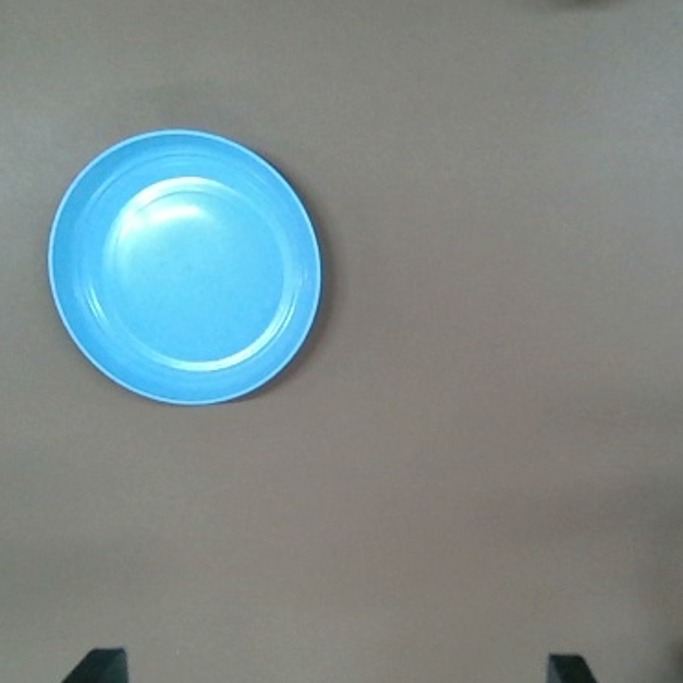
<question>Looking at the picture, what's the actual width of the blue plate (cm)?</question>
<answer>20.0</answer>
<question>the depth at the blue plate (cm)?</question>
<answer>53.8</answer>
